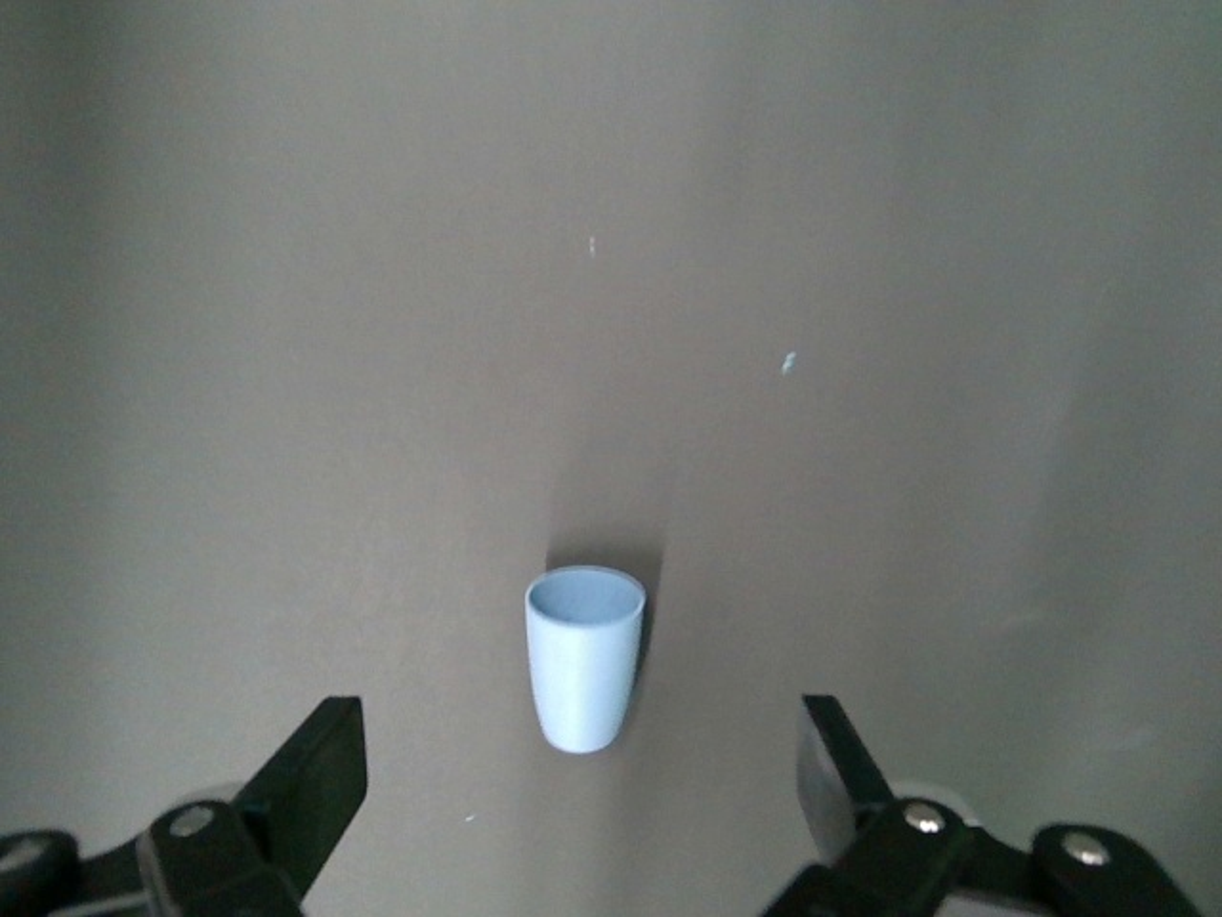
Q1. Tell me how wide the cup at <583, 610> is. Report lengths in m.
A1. 0.069 m

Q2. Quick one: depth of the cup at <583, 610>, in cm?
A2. 50.7 cm

